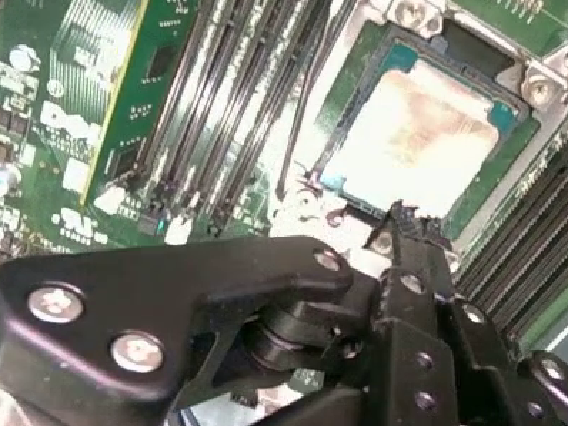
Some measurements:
**Question:** What's the actual width across the pale square cpu at (414,134)?
**Answer:** 4.3 centimeters

**Question:** Tell me how far into the scene the pale square cpu at (414,134) sits, measured from the camera.
**Answer:** 17.9 centimeters

